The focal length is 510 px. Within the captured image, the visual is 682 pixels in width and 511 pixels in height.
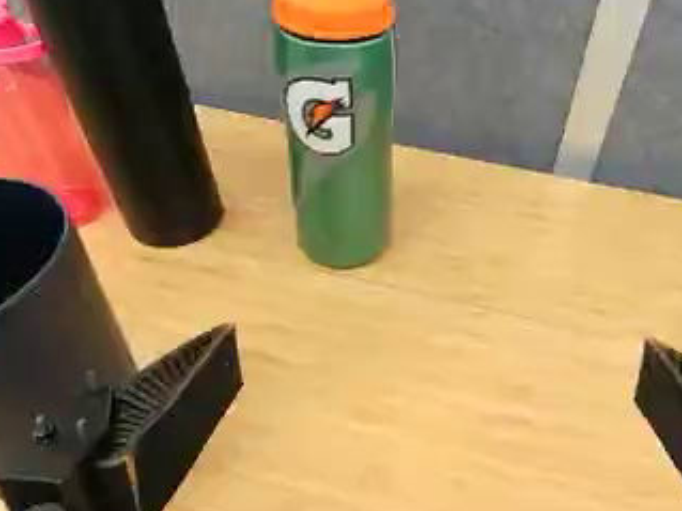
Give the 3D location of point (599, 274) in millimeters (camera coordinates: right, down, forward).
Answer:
(212, 17, 392)

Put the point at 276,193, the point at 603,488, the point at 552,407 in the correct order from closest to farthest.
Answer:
the point at 603,488 → the point at 552,407 → the point at 276,193

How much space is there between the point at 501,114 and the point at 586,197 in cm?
12.3

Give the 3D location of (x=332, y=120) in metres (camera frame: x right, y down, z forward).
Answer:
(-0.004, -0.083, 0.318)

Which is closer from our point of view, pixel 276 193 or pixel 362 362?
pixel 362 362

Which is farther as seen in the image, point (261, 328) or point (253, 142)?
point (253, 142)

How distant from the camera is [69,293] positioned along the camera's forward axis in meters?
0.208

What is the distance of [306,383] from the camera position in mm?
346

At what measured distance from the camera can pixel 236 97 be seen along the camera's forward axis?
61.1cm

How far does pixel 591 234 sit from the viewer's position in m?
0.424

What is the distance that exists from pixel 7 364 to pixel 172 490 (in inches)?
3.29

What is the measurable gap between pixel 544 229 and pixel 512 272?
2.51 inches

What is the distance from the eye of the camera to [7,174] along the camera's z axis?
0.425 m

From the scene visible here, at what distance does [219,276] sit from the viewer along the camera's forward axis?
16.45 inches

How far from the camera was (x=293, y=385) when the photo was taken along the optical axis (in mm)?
345

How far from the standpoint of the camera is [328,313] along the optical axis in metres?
0.385

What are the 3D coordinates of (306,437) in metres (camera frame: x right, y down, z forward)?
(-0.018, 0.108, 0.320)

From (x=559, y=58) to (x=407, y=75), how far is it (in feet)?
0.498

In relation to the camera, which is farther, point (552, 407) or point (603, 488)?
point (552, 407)

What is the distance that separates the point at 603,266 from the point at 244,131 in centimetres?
38.6

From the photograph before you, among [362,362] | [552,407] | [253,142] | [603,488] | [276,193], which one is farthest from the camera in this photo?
[253,142]

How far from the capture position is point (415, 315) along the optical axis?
0.377m

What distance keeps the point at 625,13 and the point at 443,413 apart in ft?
1.185
